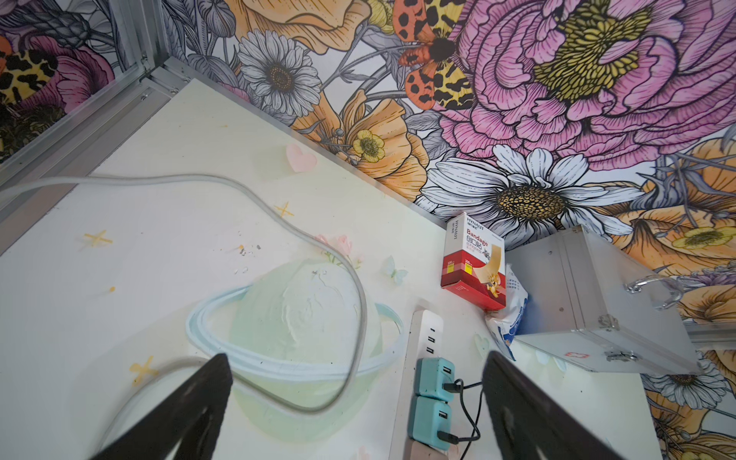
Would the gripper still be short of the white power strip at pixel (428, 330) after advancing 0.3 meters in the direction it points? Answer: No.
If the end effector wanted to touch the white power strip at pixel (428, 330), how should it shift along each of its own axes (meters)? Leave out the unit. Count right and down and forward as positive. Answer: (0.102, 0.219, 0.212)
